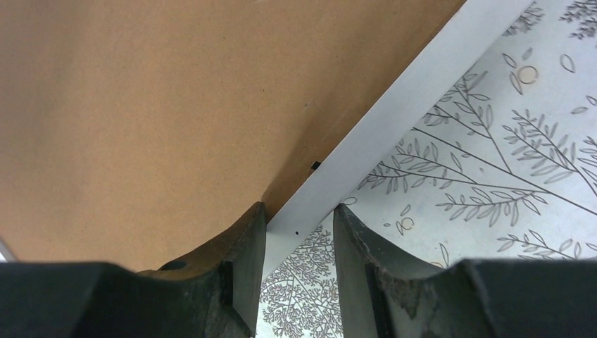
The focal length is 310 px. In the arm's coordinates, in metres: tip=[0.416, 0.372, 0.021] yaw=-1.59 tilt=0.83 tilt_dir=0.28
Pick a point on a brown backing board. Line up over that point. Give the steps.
Brown backing board: pixel (179, 102)
Going straight down, the gripper lands at: (299, 209)
Error right in the picture ≈ -0.066 m
Error up in the picture ≈ 0.055 m
Picture right, in the arm's axes = (cos(yaw), sin(yaw)) = (cos(-1.59), sin(-1.59)) = (-0.019, -1.000)
Picture up, in the arm's axes = (-sin(yaw), cos(yaw)) = (1.000, -0.019)
Move = error right × picture right + error up × picture up = -0.066 × (-0.019, -1.000) + 0.055 × (1.000, -0.019) = (0.056, 0.065) m
Target = tip + move = (0.416, 0.372) + (0.056, 0.065) = (0.472, 0.437) m
Distance to move = √(0.056² + 0.065²) = 0.086 m
Lined up before moving (within 0.02 m)? 0.086 ≥ 0.02, so no
